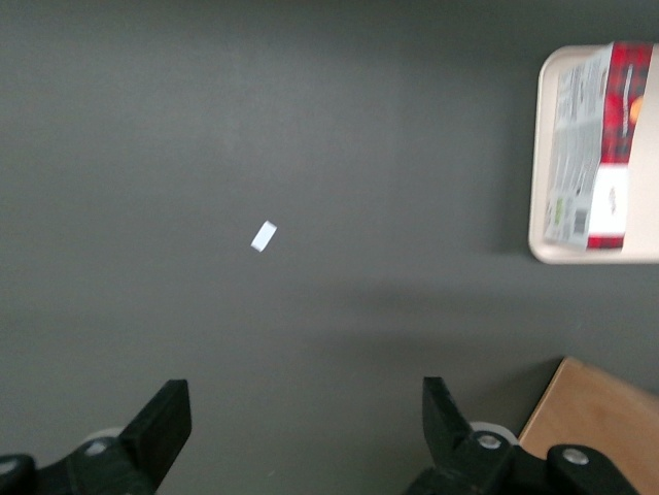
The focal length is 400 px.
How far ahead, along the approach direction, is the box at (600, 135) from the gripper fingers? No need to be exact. 0.28 m
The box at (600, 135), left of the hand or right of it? Right
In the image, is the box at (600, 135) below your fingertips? No
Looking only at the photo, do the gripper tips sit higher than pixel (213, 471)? Yes
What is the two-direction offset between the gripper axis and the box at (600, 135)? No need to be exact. Right 0.30 m; up 0.13 m
